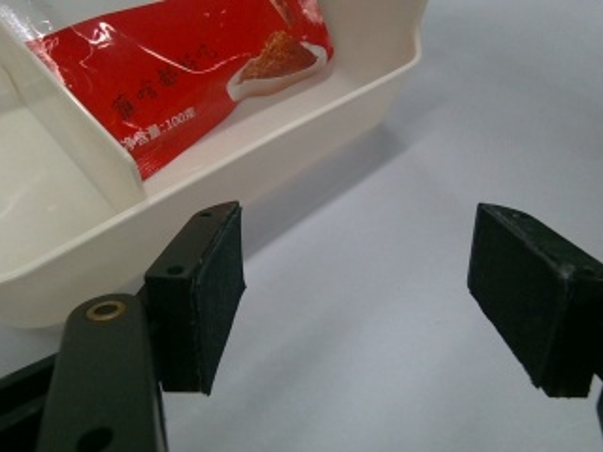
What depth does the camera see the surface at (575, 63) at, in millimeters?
Around 334 millimeters.
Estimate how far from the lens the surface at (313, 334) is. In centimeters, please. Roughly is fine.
Around 17 centimeters.
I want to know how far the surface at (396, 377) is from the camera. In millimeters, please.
Around 164 millimeters.
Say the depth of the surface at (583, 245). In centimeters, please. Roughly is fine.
Around 22 centimeters.
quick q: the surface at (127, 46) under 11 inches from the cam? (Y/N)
Y.
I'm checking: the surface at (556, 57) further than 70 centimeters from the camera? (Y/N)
N.
